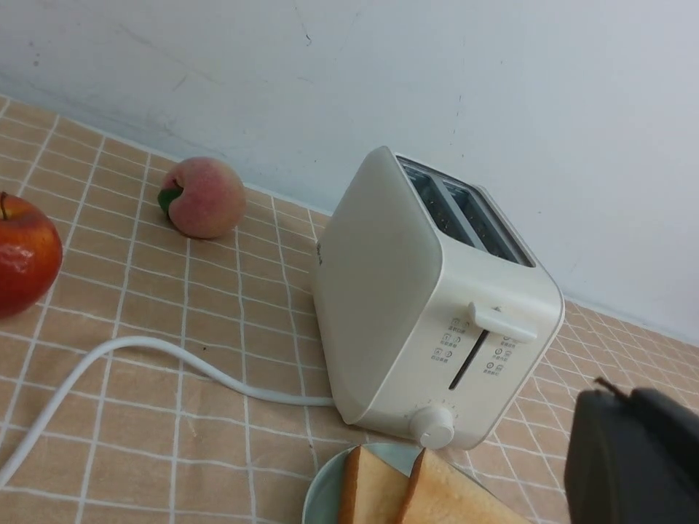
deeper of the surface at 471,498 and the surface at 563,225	surface at 563,225
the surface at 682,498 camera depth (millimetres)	84
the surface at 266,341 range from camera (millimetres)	557
